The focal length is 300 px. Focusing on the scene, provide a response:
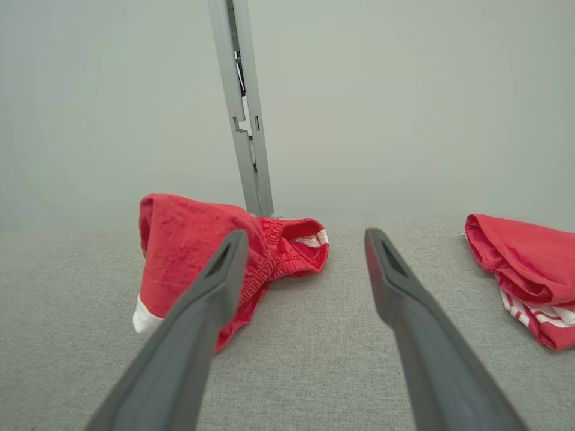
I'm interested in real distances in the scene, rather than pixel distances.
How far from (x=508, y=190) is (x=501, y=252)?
1.699 feet

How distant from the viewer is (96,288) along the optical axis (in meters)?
0.356

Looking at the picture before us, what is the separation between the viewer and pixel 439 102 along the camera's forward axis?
2.101 feet

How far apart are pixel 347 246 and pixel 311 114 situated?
0.406 meters

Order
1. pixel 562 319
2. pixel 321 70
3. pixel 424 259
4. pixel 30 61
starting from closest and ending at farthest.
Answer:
pixel 562 319 < pixel 424 259 < pixel 321 70 < pixel 30 61

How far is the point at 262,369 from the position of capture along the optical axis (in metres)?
0.242

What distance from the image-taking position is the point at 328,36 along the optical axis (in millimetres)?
614

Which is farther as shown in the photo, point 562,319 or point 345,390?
point 562,319

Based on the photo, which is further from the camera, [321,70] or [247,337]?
[321,70]

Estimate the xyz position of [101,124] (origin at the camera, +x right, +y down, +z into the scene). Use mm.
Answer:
(-485, -239, 776)

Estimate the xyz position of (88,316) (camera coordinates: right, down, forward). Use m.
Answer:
(-0.210, 0.107, 0.313)

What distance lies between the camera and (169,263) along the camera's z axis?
211mm

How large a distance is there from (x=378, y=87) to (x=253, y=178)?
0.371 metres

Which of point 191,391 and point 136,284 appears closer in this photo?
point 191,391

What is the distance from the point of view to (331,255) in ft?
1.229

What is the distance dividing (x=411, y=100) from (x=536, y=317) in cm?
53.3

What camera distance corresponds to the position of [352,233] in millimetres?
424

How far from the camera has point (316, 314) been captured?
28.6 centimetres

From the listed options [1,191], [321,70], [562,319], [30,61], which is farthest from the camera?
[1,191]

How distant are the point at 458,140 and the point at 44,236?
866mm

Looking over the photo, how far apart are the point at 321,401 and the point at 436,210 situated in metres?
0.655

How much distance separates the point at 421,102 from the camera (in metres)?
0.645

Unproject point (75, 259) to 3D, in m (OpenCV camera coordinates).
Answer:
(-0.305, 0.064, 0.429)
